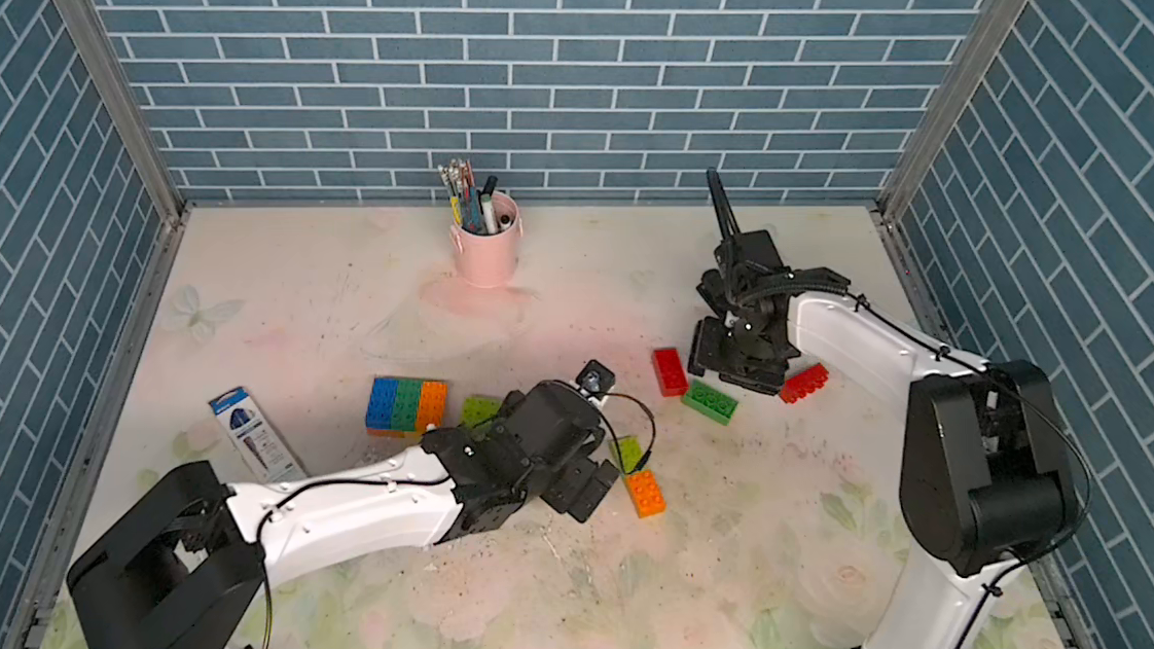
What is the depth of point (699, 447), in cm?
96.9
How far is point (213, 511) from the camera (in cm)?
47.4
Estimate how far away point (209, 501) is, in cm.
46.3
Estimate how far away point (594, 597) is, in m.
0.849
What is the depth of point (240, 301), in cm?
111.2
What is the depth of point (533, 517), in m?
0.908
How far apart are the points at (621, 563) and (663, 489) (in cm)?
10.7
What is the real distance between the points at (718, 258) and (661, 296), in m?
0.298
